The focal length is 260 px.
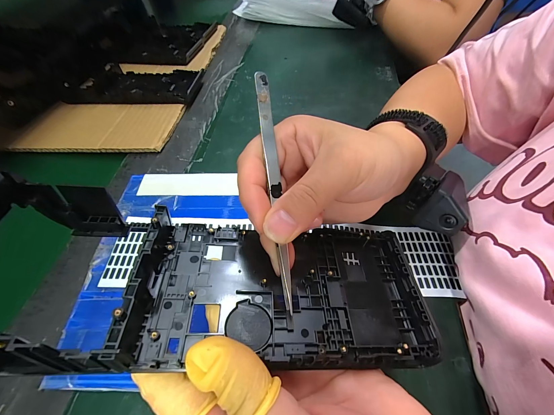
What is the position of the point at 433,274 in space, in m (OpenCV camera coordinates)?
(0.131, 0.056, 0.214)

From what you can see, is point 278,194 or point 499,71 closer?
point 278,194

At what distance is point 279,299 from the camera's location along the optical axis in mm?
133

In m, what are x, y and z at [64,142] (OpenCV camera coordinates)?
(-0.263, -0.080, 0.316)

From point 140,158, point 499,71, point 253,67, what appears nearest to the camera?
point 499,71

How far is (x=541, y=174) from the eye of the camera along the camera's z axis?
0.160 metres

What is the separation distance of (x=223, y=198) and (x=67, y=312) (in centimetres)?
15.5

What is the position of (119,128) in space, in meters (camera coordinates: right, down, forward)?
(-0.203, -0.102, 0.329)

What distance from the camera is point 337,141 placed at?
0.439ft

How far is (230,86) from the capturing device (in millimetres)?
393

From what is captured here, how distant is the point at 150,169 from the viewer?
0.953 ft

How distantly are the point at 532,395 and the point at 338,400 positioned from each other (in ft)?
0.324

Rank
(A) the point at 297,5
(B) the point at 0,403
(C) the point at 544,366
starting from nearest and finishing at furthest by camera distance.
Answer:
(C) the point at 544,366 → (B) the point at 0,403 → (A) the point at 297,5

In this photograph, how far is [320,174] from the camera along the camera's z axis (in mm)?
125

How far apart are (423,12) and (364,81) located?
112 mm

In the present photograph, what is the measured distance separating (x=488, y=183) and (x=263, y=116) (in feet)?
0.588

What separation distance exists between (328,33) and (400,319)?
1.943ft

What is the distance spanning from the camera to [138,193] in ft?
0.856

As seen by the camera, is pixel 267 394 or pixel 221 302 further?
pixel 221 302

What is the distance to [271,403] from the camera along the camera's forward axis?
0.268 ft

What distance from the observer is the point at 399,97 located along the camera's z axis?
0.804 feet

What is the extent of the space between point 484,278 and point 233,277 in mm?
164

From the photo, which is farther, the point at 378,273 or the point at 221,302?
the point at 378,273
